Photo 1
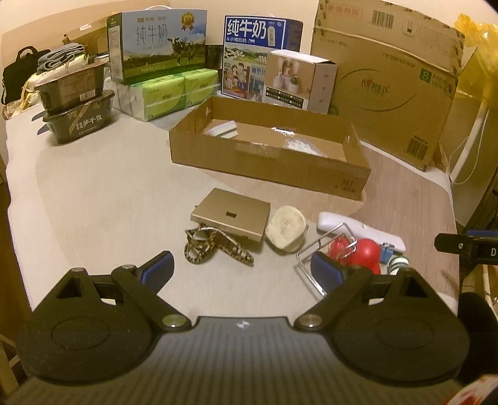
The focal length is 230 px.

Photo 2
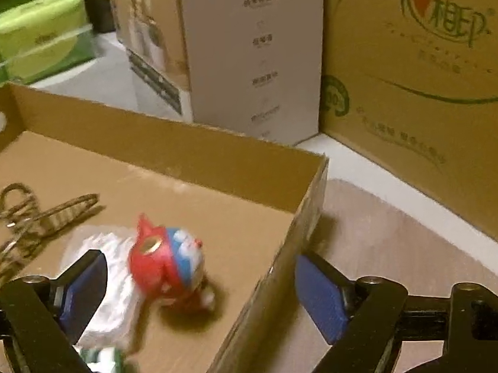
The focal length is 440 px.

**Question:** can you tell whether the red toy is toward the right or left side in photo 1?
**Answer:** Right

